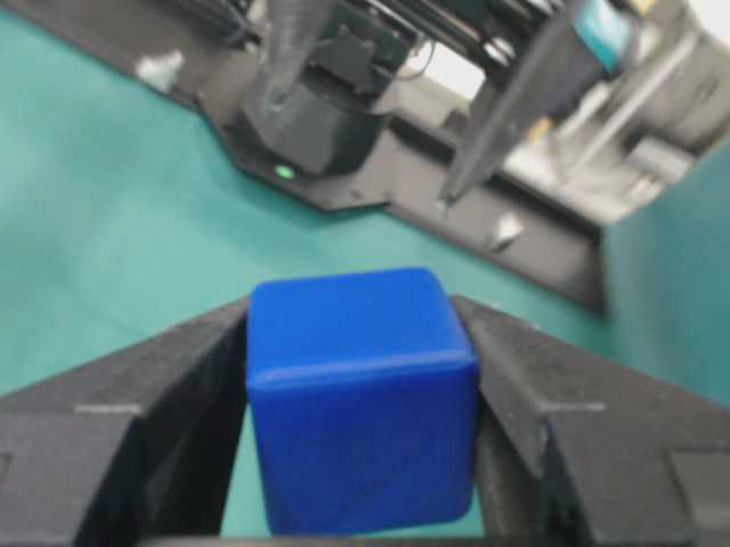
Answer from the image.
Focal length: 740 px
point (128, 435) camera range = 8.7 centimeters
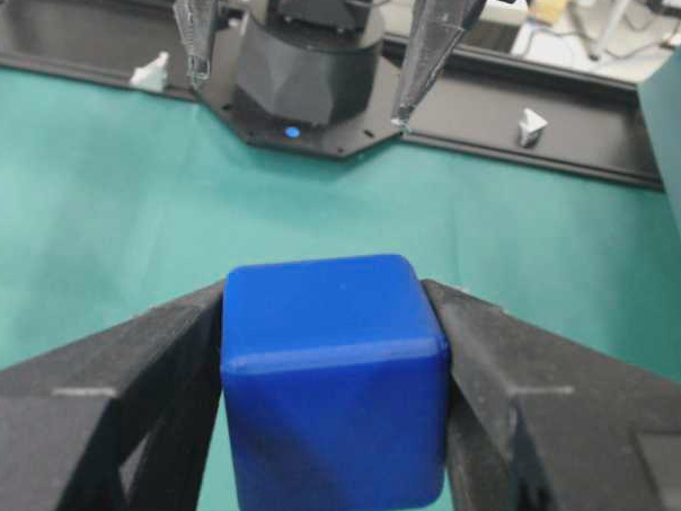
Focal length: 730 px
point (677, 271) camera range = 62.4 centimeters
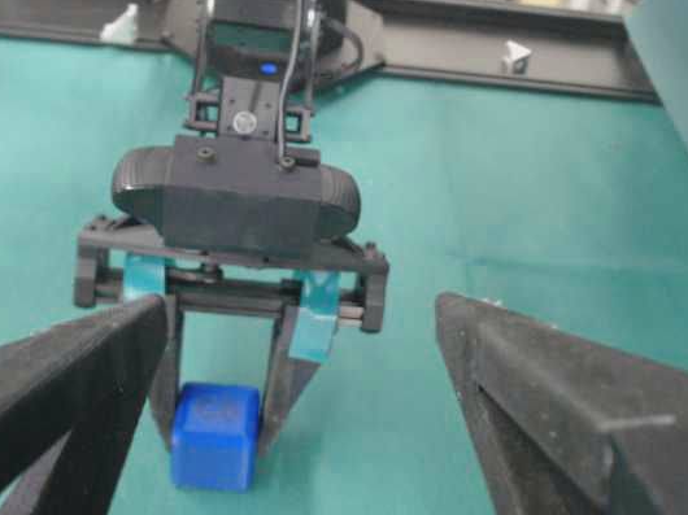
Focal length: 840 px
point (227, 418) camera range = 38.9 centimeters
